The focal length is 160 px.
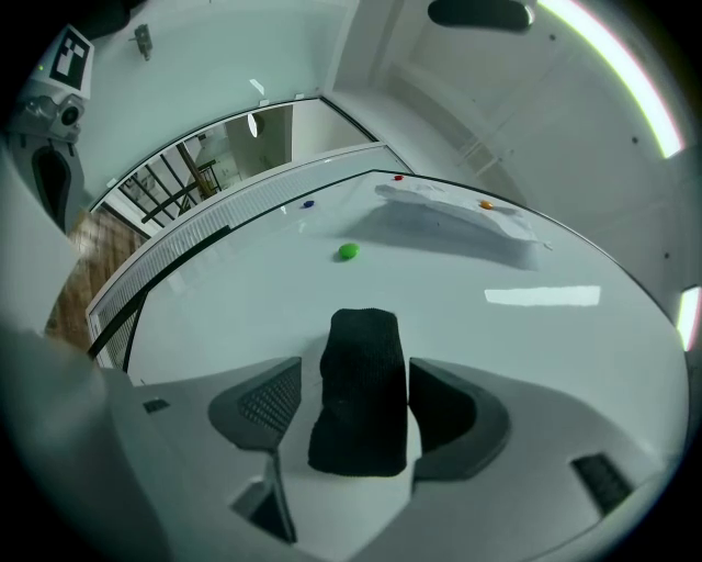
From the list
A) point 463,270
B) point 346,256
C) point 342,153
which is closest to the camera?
point 463,270

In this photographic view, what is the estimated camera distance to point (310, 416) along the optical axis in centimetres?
9.3

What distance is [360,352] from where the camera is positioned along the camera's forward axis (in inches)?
3.90

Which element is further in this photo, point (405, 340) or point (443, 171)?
point (443, 171)

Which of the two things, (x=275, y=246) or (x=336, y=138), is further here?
(x=336, y=138)

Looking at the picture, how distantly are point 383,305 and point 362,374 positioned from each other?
0.073m

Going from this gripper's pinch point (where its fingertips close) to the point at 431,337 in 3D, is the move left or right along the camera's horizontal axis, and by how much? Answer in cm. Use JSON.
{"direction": "right", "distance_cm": 7.2}

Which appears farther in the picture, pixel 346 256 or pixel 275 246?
pixel 275 246

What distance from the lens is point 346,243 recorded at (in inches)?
9.51

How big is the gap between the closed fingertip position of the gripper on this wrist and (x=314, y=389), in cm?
3.4

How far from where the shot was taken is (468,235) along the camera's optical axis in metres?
0.214

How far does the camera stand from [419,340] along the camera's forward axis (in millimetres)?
122

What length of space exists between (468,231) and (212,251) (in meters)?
0.507

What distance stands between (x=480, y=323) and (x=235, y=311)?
0.260 meters

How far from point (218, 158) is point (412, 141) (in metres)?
3.161

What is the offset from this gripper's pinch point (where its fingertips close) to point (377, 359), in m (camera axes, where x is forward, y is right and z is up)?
(-0.009, 0.024, 0.003)

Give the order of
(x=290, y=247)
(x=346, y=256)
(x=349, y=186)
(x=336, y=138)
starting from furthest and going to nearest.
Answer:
(x=336, y=138)
(x=349, y=186)
(x=290, y=247)
(x=346, y=256)

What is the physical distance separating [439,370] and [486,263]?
0.529 ft

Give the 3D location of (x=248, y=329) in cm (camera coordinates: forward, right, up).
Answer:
(15.4, -10.7, -5.3)

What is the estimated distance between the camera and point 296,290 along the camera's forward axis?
0.608 feet

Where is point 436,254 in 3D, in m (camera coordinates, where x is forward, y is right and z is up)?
(0.195, 0.108, 0.032)

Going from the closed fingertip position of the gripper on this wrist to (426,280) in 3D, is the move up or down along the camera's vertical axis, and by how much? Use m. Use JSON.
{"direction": "up", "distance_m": 0.052}

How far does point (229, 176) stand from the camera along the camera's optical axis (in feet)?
7.502

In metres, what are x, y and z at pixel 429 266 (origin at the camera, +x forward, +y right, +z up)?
(0.181, 0.092, 0.015)

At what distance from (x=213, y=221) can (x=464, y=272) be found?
83.0cm

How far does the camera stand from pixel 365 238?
0.241 m

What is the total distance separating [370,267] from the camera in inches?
7.69
